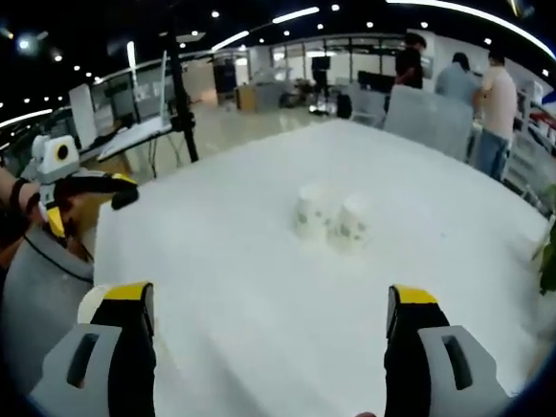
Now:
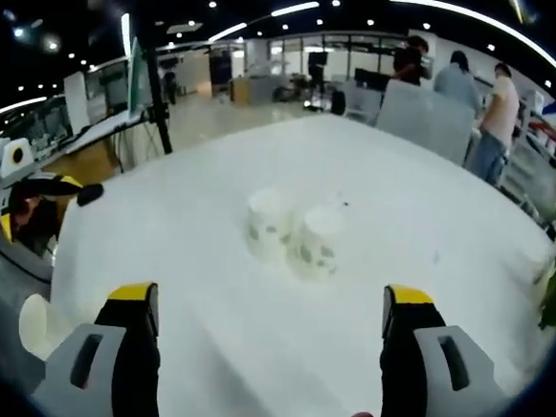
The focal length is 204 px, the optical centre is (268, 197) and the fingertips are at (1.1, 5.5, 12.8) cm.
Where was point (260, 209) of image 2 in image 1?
[309, 198]
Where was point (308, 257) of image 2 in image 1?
[347, 233]
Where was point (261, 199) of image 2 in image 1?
[309, 190]
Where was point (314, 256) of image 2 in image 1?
[352, 232]
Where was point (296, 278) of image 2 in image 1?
[334, 252]
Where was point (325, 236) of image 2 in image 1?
[360, 215]
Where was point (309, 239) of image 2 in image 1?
[348, 218]
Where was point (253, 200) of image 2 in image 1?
[302, 191]
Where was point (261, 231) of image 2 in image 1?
[310, 215]
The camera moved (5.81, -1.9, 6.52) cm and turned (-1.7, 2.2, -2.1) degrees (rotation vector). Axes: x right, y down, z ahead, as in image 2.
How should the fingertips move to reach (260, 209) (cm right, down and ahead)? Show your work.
Same point in image 1: (309, 198)
Lens distortion: small
Without the rotation = (309, 198) rotated by (1.7, -2.2, 2.1) degrees = (301, 193)
Parallax in x = 301 - 260 = 41 px
Pixels from centre = 301 - 268 = 33 px
Depth = (focal length · move right - pixels from centre · move ahead) / parallax = (204 · 5.81 - 33 · 6.52) / 41 = (1185.24 - 215.16) / 41 = 970.08 / 41 = 23.7 cm
Right of the camera = (x - centre x) · depth / focal length = (260 - 268) · 23.7 / 204 = -0.9 cm
Down from the camera = (y - centre y) · depth / focal length = (209 - 197) · 23.7 / 204 = 1.4 cm
From the fingertips = (right, down, depth) - fingertips = (-0.9, 1.4, 23.7) - (1.1, 5.5, 12.8) = (-2.0, -4.1, 10.9) cm
Would closing now pinch that exact spot? no
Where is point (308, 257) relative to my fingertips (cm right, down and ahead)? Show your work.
Same point in image 1: (347, 233)
Lens distortion: too large to triangulate
Estimated depth ≈ 22.2 cm
Right of the camera ≈ 4.6 cm
Down from the camera ≈ 6.8 cm
From the fingertips = (right, down, depth) - fingertips = (4.6, 6.8, 22.2) - (1.1, 5.5, 12.8) = (3.5, 1.3, 9.4) cm
Would closing now pinch that exact spot? no
